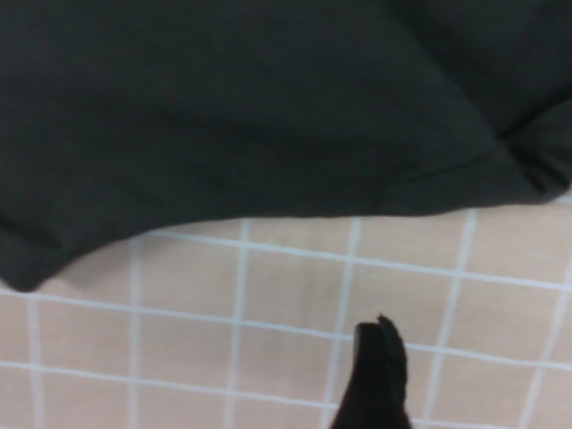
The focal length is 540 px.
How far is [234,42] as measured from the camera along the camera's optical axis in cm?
20.8

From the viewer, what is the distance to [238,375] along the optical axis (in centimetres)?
26.3

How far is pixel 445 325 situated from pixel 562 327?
0.173 feet

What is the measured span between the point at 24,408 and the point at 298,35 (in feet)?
0.74

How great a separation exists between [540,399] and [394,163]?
0.14 meters

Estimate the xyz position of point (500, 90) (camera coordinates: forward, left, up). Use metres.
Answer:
(0.208, -0.083, 0.048)

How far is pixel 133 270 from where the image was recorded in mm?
249

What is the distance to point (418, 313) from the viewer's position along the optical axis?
0.810 ft

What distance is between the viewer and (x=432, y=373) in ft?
0.84

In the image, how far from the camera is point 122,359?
0.867 ft

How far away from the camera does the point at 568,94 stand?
207 millimetres

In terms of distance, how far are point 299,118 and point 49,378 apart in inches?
7.02

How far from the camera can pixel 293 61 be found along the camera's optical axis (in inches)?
8.21

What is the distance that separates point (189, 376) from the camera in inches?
10.44

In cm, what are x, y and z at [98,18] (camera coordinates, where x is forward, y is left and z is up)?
(20.6, 7.0, 7.3)

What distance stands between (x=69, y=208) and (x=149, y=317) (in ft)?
0.20

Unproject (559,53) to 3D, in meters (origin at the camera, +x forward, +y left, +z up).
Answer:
(0.203, -0.103, 0.061)

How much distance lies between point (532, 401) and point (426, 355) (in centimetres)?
5.7

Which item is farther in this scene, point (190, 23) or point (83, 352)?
point (83, 352)
